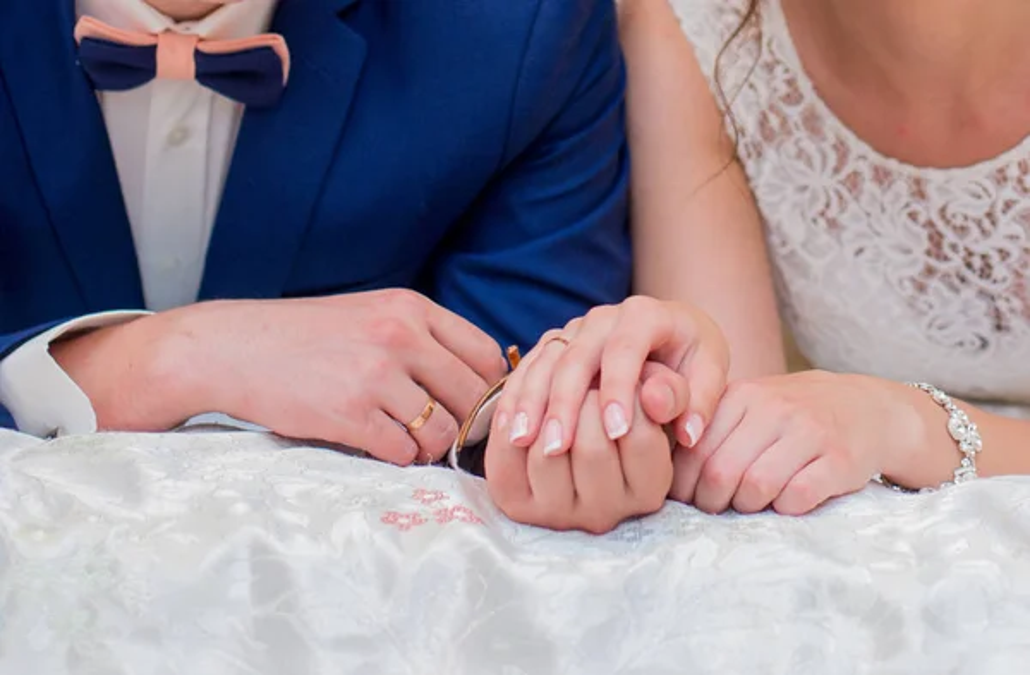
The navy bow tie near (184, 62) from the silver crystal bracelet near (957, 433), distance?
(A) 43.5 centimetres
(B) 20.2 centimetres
A
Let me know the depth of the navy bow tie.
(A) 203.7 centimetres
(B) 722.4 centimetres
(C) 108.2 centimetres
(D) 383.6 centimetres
C
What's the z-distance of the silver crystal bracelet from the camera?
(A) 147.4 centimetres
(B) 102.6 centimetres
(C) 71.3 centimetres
B
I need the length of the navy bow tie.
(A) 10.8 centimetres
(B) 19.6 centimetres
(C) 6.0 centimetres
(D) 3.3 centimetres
A
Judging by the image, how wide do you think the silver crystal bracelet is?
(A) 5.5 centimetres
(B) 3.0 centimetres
A
